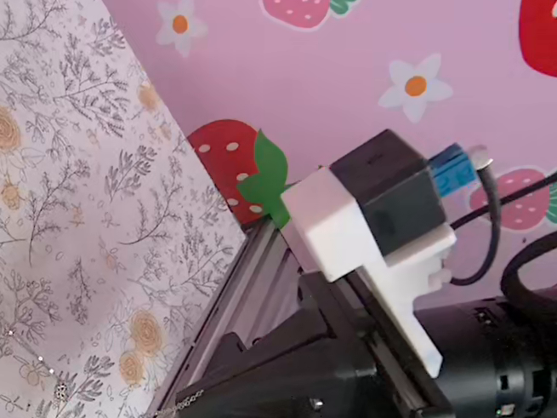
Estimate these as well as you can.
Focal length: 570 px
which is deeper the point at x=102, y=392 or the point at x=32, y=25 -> the point at x=32, y=25
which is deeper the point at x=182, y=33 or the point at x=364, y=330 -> the point at x=182, y=33
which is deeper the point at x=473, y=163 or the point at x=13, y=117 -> the point at x=13, y=117
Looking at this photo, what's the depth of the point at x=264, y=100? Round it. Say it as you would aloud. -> sixty-nine centimetres
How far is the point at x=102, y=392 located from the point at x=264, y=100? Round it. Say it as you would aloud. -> thirty-eight centimetres
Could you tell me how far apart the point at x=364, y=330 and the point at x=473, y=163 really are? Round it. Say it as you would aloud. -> eight centimetres
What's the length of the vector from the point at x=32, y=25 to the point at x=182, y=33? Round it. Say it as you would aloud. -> twenty centimetres
